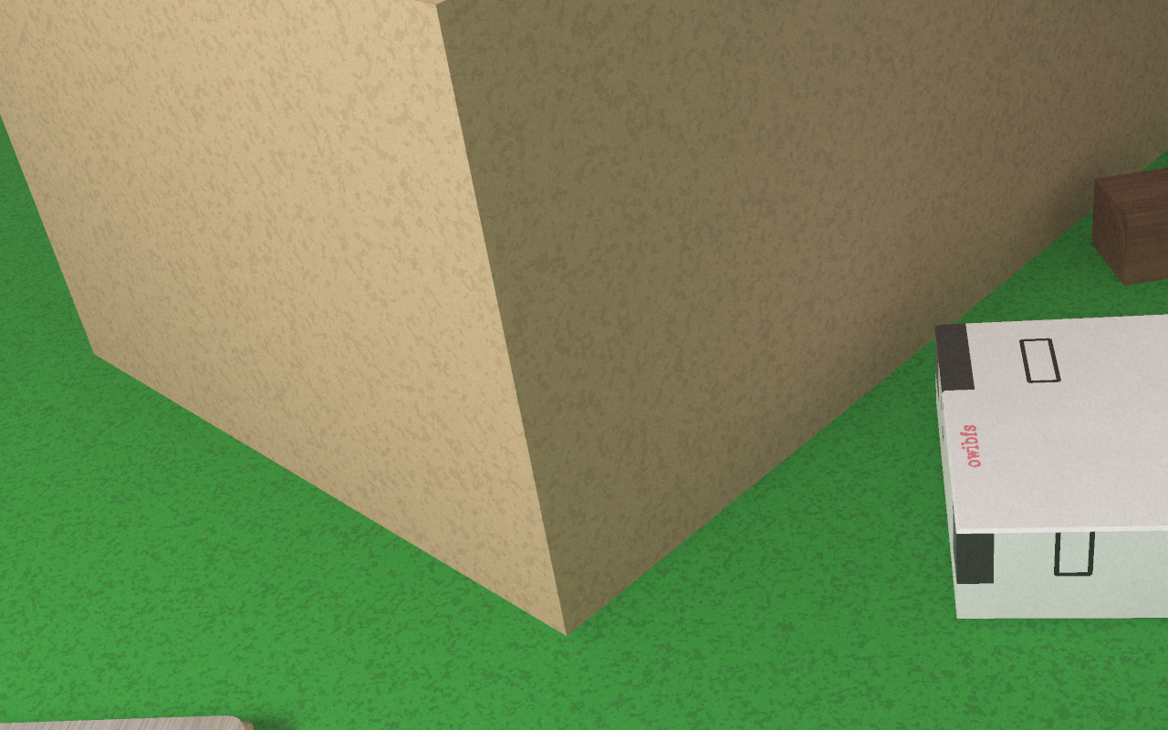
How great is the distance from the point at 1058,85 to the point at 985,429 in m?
0.160

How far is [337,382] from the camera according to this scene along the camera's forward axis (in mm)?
395

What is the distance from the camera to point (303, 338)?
15.65 inches

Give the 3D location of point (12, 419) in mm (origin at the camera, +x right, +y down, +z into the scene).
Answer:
(-205, 19, 506)

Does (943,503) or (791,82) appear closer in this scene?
(791,82)

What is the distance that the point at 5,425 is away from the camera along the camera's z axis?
50.3cm

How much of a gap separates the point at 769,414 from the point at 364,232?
0.435 ft

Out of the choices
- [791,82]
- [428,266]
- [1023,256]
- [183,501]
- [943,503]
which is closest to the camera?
[428,266]

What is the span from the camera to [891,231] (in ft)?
1.392

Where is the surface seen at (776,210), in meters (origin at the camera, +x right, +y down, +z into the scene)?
(0.052, -0.042, 0.379)

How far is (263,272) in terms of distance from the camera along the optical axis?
1.297ft

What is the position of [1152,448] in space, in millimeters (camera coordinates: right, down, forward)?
(142, 21, 353)

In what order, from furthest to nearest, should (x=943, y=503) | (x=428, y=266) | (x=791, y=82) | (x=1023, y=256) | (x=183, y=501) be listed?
(x=1023, y=256) > (x=183, y=501) > (x=943, y=503) > (x=791, y=82) > (x=428, y=266)

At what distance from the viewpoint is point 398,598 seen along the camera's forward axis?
15.42 inches

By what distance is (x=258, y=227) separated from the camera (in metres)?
0.384

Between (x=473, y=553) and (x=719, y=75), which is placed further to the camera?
(x=473, y=553)

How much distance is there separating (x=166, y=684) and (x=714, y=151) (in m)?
0.201

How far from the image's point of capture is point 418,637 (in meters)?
0.377

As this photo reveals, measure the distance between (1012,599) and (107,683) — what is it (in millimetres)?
237

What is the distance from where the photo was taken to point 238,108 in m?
0.359

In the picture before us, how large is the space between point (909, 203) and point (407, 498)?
174mm

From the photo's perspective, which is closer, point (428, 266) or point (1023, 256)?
point (428, 266)

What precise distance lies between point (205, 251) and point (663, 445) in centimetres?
15.0
